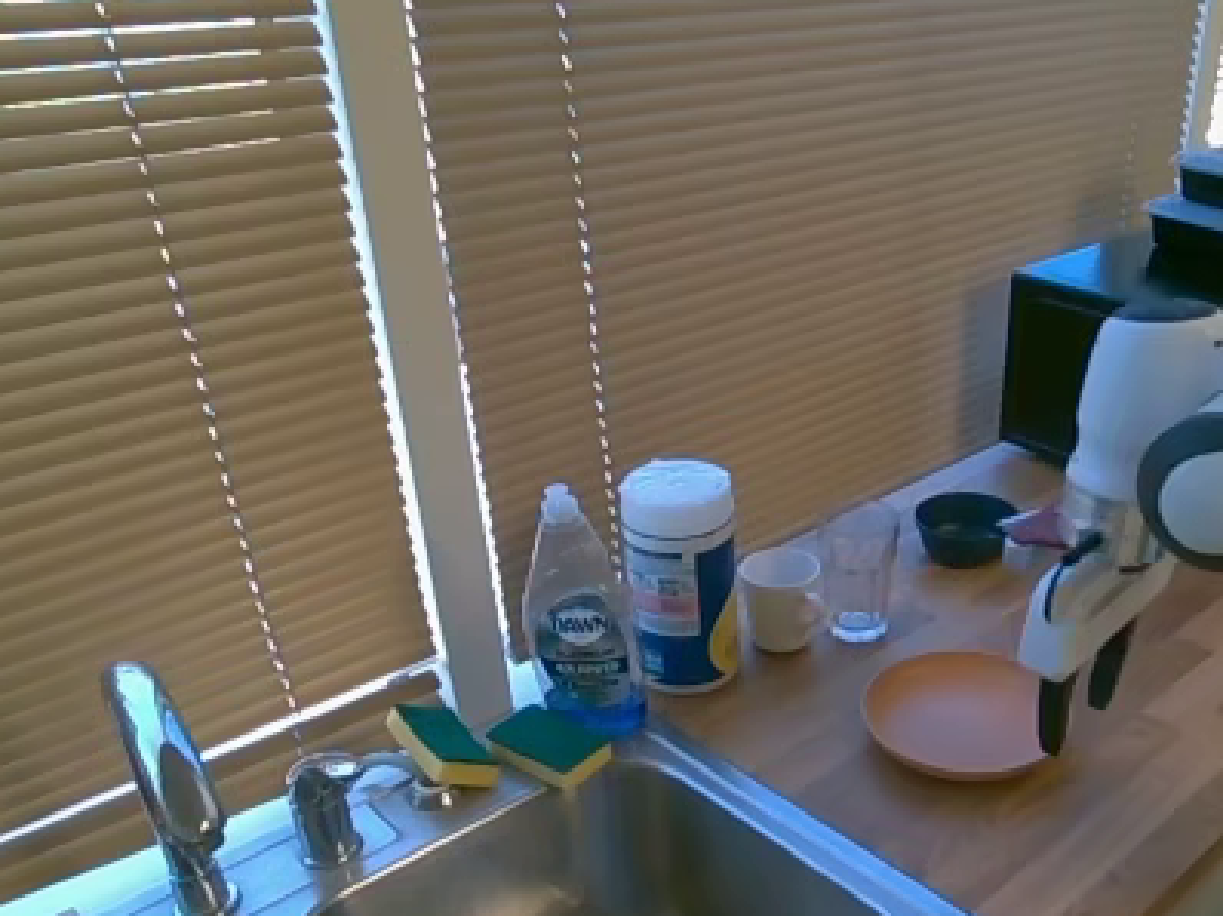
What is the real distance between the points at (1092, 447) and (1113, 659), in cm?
22.1
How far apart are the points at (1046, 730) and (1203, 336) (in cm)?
32.4
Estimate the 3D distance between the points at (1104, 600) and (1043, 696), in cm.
9.1
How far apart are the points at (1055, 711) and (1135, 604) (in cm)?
10.6
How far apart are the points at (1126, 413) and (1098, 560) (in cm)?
11.3
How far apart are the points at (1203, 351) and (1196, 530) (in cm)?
13.9
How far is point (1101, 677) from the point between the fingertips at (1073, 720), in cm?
4.6
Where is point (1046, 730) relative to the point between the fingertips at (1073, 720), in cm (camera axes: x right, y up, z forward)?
-3.2, -0.4, -4.1
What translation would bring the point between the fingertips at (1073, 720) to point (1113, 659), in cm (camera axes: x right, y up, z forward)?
3.3, 5.0, 0.1
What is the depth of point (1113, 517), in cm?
86.7
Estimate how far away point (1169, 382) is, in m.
0.81
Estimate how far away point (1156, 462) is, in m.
0.76
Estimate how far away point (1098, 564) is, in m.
0.88
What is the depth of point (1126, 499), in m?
0.86
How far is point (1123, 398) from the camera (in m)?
0.83
